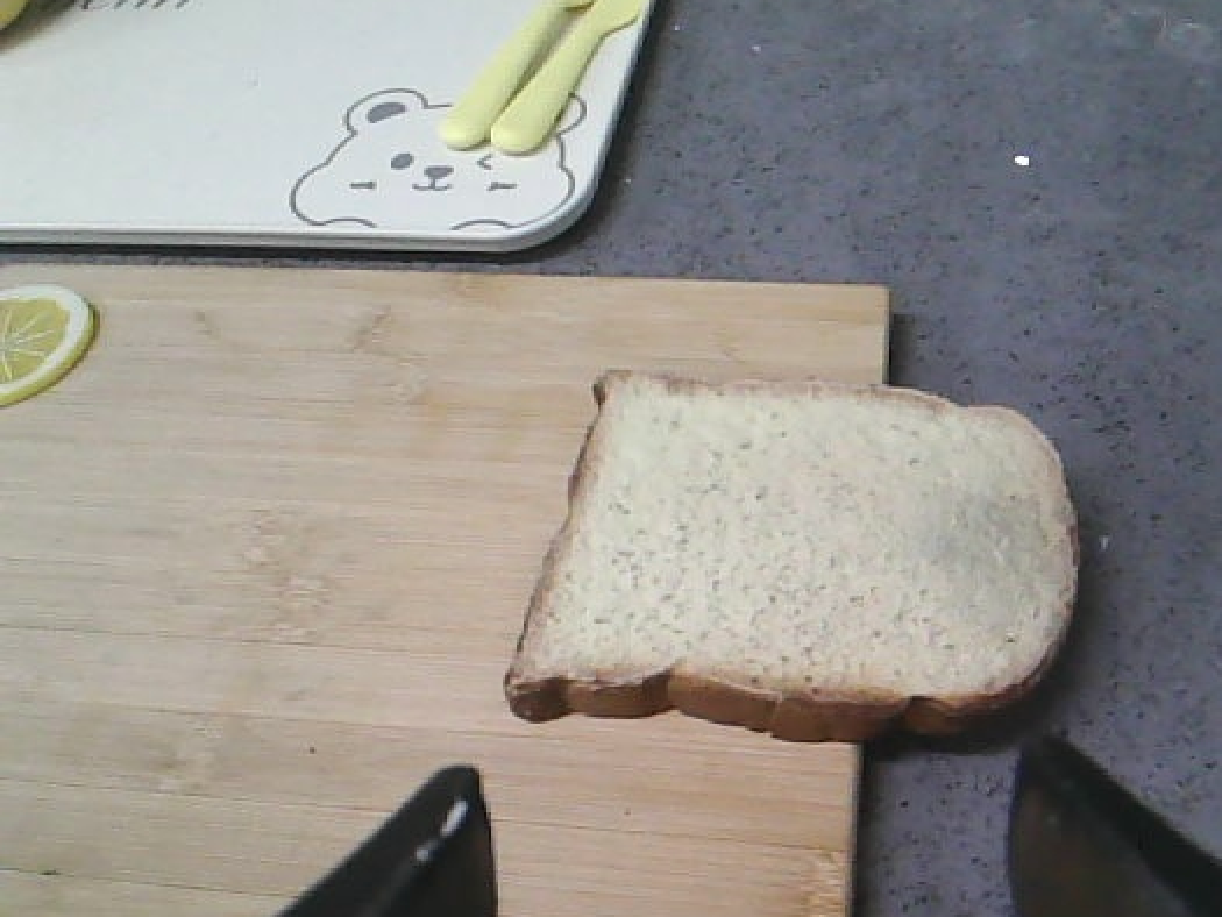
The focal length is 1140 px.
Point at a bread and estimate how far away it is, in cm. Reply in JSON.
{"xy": [804, 562], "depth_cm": 29.5}
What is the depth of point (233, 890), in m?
0.27
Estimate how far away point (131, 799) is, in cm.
28.9
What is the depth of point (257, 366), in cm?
37.9
